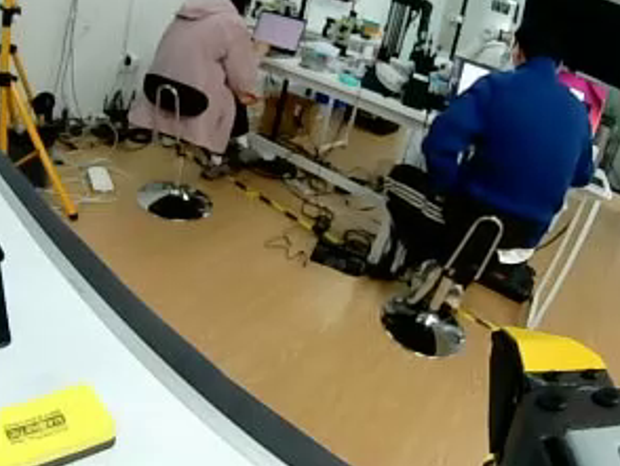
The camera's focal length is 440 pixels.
Prompt: Which is farther from the spot the photo was taken from, the eraser near 49,429 or pixel 344,146? Reply in plain English.
Response: It would be pixel 344,146.

Prompt: Which is farther from the spot the photo was taken from, pixel 264,260 or pixel 325,230? Reply in plain English.
Response: It would be pixel 325,230.

Prompt: Which is farther from the spot the photo was taken from, pixel 57,117 or pixel 127,416? Reply in plain English.
Response: It would be pixel 57,117.

Prompt: Which is farther from the spot the photo was taken from, pixel 393,346 or pixel 32,266? Reply in plain English.
Response: It would be pixel 393,346.

Prompt: Give me the direct distance from the eraser near 49,429 to pixel 264,260. Reply in plain English.
Response: 1.68 m

Prompt: Estimate the distance that separates pixel 393,346 and pixel 57,117. Reply in plain English.
Response: Straight line: 2.31 m.

